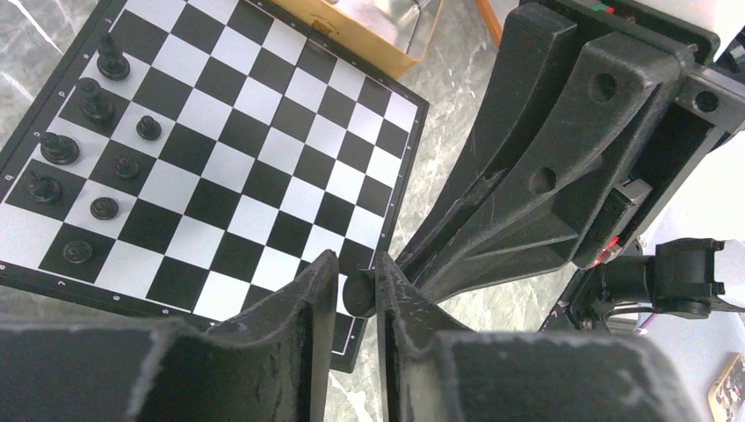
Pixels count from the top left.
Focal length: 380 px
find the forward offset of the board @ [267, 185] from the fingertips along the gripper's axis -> Roughly 13.3 cm ahead of the tips.
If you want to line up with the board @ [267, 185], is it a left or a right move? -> It's left for the board @ [267, 185].
